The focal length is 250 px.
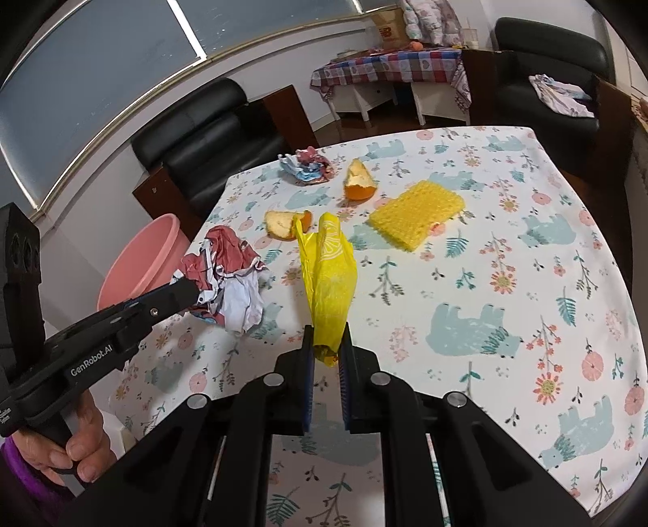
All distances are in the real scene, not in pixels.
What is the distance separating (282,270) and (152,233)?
35.8 cm

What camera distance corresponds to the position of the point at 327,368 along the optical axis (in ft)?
0.524

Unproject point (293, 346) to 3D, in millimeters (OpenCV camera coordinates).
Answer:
(-24, 60, 181)

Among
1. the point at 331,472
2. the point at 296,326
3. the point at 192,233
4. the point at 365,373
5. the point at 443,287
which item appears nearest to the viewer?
the point at 365,373

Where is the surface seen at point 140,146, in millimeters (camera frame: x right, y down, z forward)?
(-1131, -738, 1086)

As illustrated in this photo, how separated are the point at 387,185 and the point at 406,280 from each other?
0.434 feet

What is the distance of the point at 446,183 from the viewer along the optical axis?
0.233m

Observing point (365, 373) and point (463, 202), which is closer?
point (365, 373)

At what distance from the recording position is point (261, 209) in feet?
1.077

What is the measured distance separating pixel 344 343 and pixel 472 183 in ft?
0.738

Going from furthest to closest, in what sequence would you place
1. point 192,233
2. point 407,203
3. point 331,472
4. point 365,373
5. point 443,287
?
1. point 192,233
2. point 407,203
3. point 443,287
4. point 331,472
5. point 365,373

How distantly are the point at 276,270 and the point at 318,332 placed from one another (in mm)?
143

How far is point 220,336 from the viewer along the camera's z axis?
8.33 inches

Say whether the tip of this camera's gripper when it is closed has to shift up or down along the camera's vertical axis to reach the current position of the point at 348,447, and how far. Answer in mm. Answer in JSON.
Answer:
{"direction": "down", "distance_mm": 70}

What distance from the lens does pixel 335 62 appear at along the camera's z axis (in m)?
1.579

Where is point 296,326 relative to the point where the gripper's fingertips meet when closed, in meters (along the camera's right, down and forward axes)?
(-0.023, 0.010, 0.063)

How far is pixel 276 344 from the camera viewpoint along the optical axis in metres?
0.186

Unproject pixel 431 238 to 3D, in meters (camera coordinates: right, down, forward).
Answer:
(0.091, -0.025, 0.199)

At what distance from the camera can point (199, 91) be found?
3.862 feet

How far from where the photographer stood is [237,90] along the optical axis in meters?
1.250

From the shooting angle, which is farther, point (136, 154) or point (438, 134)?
point (136, 154)

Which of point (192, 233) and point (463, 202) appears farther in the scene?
point (192, 233)

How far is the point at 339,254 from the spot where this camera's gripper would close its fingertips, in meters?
0.045

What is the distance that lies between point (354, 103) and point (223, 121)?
1.043 metres

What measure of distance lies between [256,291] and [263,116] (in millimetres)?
1182

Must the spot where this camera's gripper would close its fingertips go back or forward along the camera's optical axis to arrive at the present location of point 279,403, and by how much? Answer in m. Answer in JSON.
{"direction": "back", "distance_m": 0.057}

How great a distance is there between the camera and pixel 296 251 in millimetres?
249
